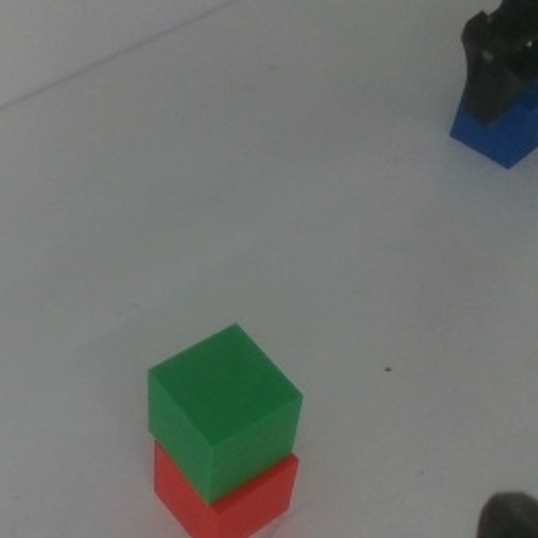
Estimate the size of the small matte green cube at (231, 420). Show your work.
Actual size ≈ 6.9 cm
Edge pixels: (180, 354), (268, 468)
Apparent size = √((268 - 180)² + (468 - 354)²) = 144 px
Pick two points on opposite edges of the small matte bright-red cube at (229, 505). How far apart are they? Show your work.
Actual size ≈ 6.4 cm
Edge pixels: (160, 499), (285, 510)
Apparent size = √((285 - 160)² + (510 - 499)²) = 125 px
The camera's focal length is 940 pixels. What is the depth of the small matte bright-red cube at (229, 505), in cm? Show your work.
Depth = focal length · actual size / apparent size = 940 · 6.4 / 125 = 48.1 cm
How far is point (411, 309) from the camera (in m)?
0.58
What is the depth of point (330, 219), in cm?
63.0
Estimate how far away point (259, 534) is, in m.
0.49
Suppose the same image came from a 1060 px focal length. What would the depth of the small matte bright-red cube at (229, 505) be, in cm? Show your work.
Depth = focal length · actual size / apparent size = 1060 · 6.4 / 125 = 54.3 cm
